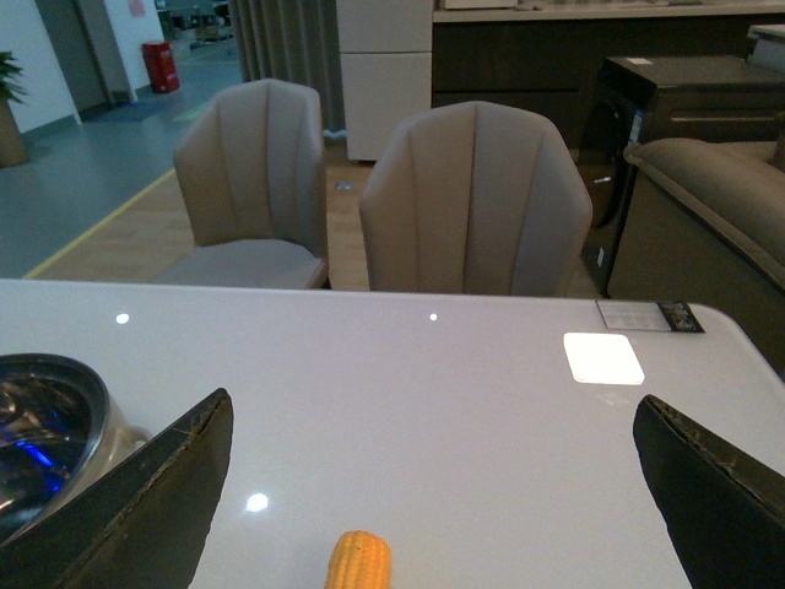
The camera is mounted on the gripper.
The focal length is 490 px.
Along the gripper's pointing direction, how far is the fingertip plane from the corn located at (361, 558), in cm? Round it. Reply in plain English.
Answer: Around 14 cm to go.
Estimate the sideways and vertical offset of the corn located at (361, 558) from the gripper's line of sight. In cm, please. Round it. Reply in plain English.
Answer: Move the gripper 3 cm left and 28 cm down.
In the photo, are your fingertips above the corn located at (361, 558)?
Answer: Yes.
